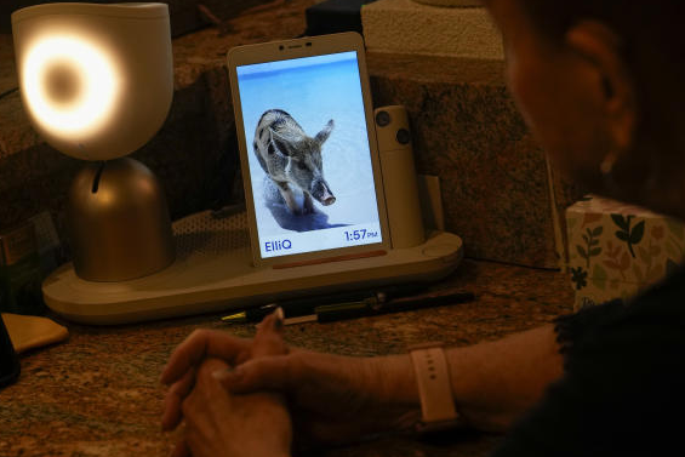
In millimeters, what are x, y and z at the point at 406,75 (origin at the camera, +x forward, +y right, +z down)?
(1548, 78, -185)

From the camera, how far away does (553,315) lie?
1.36 metres

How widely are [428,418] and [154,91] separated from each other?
0.52m

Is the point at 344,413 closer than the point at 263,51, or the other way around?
the point at 344,413

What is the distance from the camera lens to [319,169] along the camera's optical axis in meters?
1.47

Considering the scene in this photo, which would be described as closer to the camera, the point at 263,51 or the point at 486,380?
the point at 486,380

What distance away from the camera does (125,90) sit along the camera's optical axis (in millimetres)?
1399

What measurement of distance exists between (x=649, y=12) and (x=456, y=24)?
0.93 meters

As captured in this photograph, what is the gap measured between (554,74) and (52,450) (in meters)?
0.66

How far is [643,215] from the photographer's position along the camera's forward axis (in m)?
1.25

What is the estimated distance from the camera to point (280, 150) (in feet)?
4.85

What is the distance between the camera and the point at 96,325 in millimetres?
1441

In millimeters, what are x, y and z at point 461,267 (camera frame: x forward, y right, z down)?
(1533, 143, 47)

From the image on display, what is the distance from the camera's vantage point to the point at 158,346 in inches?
54.7

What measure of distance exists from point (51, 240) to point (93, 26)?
1.01ft

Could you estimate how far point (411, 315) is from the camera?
4.59ft

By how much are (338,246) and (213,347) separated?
335 millimetres

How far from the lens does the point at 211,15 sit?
6.35 ft

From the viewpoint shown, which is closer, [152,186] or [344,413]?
[344,413]

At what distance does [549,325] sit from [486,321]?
0.21 meters

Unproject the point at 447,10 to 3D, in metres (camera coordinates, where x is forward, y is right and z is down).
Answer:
(1.60, 0.13, -0.27)
